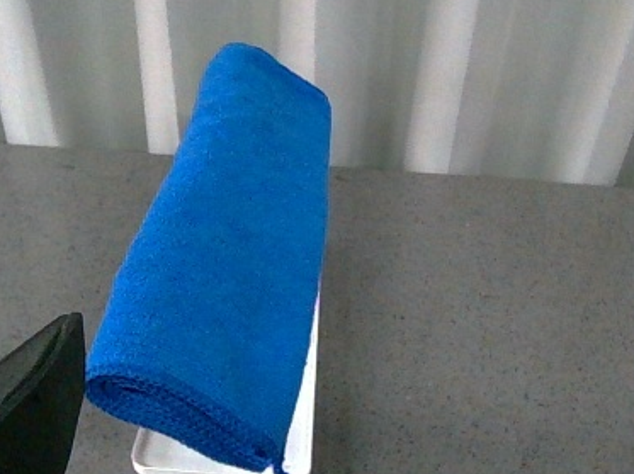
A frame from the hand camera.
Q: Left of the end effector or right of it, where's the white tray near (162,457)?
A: left
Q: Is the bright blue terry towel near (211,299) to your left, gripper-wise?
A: yep
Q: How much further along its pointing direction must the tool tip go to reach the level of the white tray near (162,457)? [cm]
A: roughly 19.3 centimeters
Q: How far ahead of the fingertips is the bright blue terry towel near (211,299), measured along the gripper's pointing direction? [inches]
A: roughly 6.4 inches
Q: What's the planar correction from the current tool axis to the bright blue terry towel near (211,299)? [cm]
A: left by 4.6 centimeters, then down by 12.0 centimeters
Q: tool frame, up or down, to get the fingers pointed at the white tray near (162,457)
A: down
